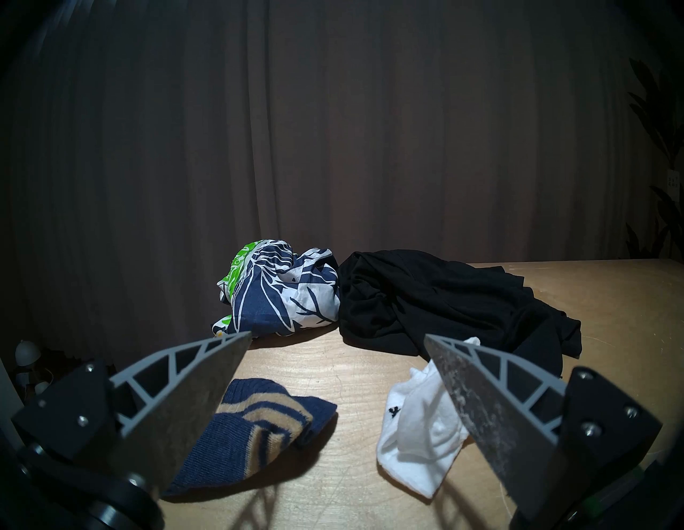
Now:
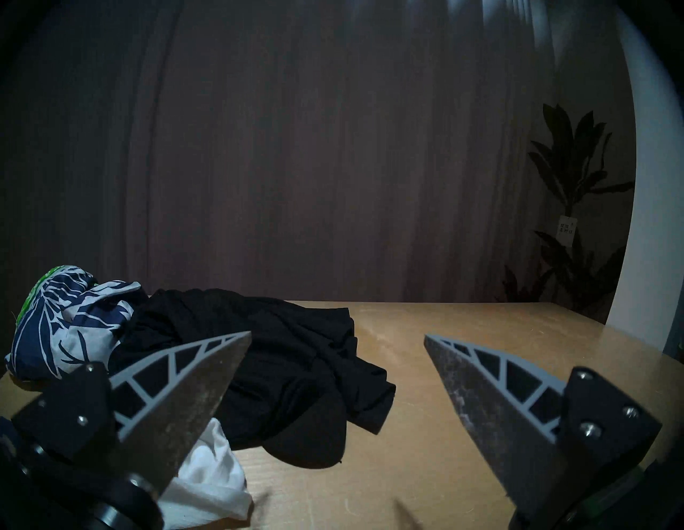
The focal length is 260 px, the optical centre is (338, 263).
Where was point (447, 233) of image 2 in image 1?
[567, 192]
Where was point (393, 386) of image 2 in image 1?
[579, 323]
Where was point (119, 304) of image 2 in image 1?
[325, 265]
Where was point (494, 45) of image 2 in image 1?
[570, 1]
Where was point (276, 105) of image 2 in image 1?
[379, 84]
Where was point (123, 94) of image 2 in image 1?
[235, 97]
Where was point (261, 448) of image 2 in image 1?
hidden
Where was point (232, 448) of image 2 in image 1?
hidden
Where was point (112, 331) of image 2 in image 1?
[332, 287]
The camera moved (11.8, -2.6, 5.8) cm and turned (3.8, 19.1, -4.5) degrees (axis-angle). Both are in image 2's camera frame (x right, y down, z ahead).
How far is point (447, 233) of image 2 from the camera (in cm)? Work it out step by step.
In image 1: (567, 192)
Lens distortion: too large to triangulate
Estimated depth: about 118.1 cm
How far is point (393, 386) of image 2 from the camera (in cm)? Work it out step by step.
In image 1: (579, 323)
Lens distortion: too large to triangulate
Estimated depth: about 27.5 cm
